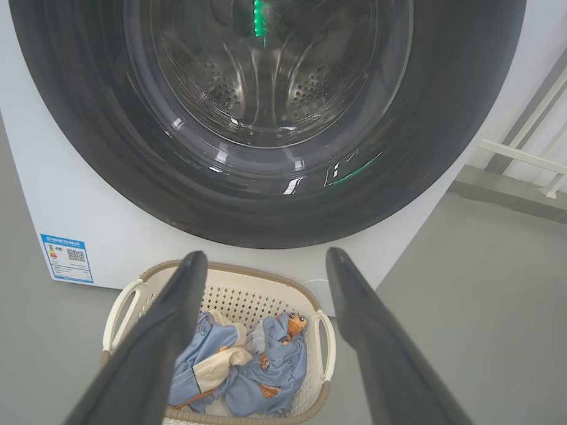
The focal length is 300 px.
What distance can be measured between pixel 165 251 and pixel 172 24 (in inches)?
12.48

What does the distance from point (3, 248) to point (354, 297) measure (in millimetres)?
712

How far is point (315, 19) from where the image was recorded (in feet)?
1.050

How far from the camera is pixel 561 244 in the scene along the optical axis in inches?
45.03

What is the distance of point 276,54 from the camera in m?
0.345

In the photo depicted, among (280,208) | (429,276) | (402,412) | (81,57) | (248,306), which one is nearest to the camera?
(402,412)

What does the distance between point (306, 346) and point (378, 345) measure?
43.9 centimetres

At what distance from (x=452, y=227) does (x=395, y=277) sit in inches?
16.16

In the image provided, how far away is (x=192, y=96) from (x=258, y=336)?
0.361 metres

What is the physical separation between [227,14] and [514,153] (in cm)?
139.9

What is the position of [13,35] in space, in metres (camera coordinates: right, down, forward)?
(-0.272, -0.179, 0.280)

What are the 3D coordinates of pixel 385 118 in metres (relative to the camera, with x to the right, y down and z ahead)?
(0.118, -0.108, 0.349)

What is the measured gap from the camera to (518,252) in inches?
40.17

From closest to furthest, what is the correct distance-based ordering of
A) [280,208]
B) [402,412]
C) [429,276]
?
[402,412], [280,208], [429,276]

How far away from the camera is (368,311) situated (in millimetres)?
84

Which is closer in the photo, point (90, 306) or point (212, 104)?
point (212, 104)

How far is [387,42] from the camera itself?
1.040ft

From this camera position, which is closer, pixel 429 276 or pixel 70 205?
pixel 70 205

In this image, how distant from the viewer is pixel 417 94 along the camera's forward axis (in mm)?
321

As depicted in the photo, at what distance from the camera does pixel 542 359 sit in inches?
27.19

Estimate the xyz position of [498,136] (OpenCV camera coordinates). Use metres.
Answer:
(0.867, -0.309, 1.222)

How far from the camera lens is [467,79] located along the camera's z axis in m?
0.291
